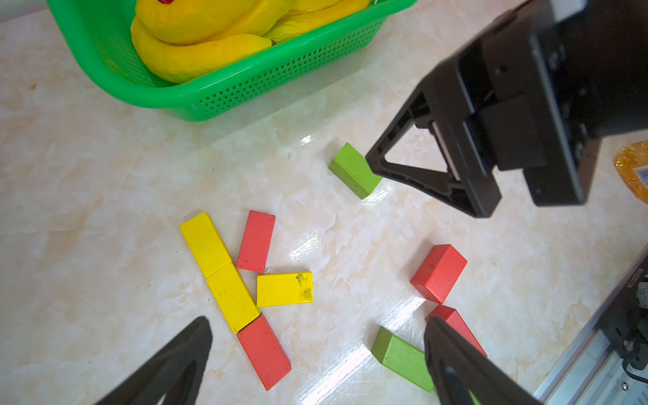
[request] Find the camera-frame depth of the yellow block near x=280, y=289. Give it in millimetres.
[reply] 243mm
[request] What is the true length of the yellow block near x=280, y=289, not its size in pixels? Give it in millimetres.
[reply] 59mm
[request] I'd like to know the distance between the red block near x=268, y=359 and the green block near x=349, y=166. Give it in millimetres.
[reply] 212mm
